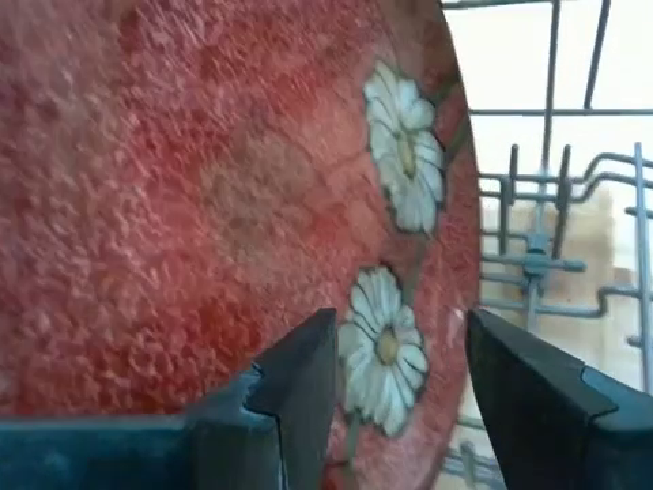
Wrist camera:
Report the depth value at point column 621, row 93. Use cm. I'd estimate 27.6 centimeters.
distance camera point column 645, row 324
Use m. Somewhere near 0.188 meters.
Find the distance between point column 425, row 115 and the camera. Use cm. The camera is 17.0 centimeters from point column 425, row 115.
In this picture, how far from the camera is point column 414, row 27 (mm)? About 162 millimeters from the camera.
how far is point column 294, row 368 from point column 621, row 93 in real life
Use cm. 31.0 centimeters or so.
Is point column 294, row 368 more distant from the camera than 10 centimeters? no
